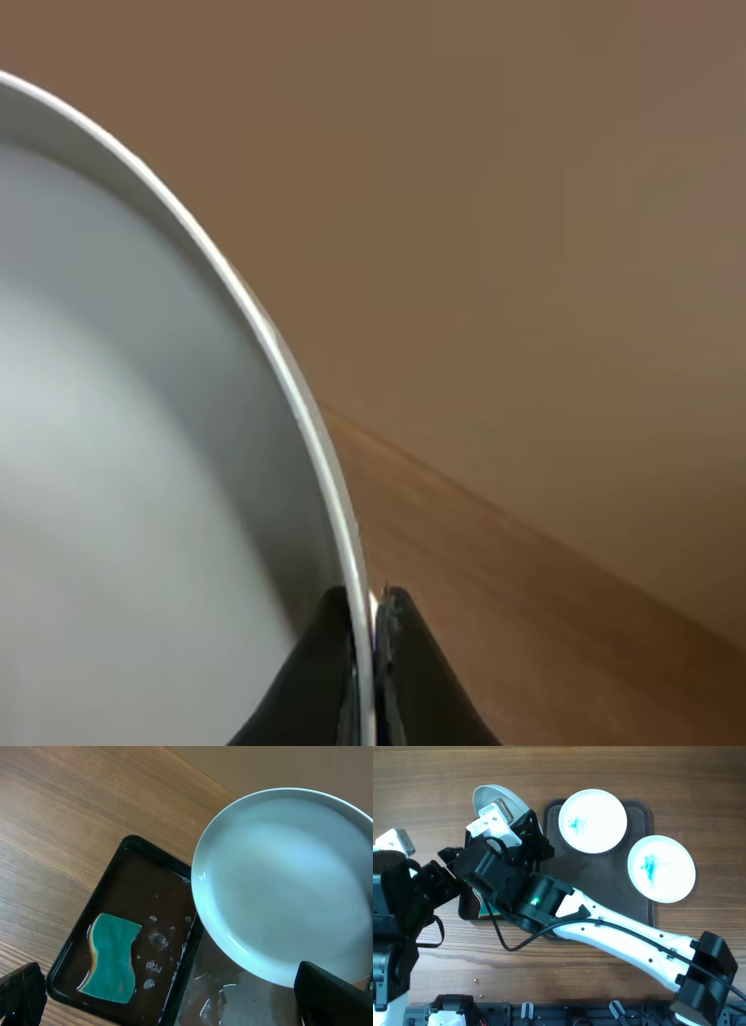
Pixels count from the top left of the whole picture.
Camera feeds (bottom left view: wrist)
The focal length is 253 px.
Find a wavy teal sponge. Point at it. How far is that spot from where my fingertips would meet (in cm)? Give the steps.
Where the fingertips would meet: pixel (168, 976), depth ≈ 9.5 cm
Wavy teal sponge: pixel (113, 956), depth ≈ 36.1 cm
Forward = object depth - fingertip depth = 36.1 - 9.5 = 26.6 cm
Right of the fingertips ≈ -8.2 cm
Down from the fingertips ≈ 6.6 cm
Distance = √(forward² + right² + down²) = √(26.6² + (-8.2)² + 6.6²) = 28.6 cm
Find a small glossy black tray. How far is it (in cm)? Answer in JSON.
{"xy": [94, 905], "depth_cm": 39.2}
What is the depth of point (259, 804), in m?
0.216
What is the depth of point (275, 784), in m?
0.557
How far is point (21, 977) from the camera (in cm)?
8.3
